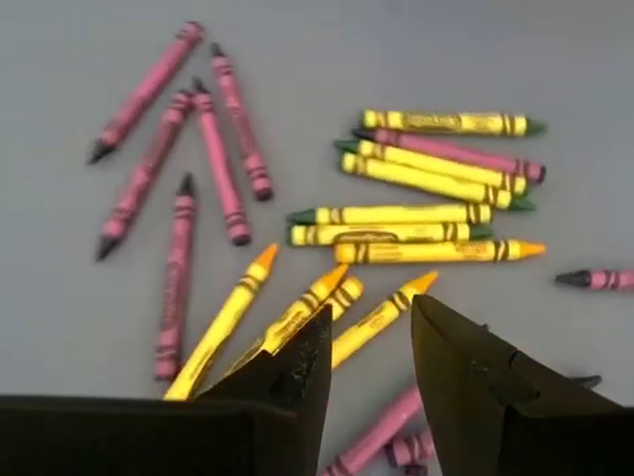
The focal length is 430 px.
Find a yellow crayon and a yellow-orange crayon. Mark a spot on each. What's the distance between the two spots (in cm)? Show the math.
Yellow crayon: pixel (246, 290), depth ≈ 17.8 cm
Yellow-orange crayon: pixel (505, 250), depth ≈ 18.4 cm
Offset in the image plane ≈ 11.2 cm
Depth offset = 18.4 − 17.8 = 0.6 cm
Distance = √(offset in the image plane² + depth offset²) = √(11.2² + 0.6²) = 11.2 cm
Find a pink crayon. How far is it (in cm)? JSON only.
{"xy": [222, 66], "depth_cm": 21.4}
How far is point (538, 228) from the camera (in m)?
0.19
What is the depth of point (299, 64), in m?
0.22
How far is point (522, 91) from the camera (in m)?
0.22
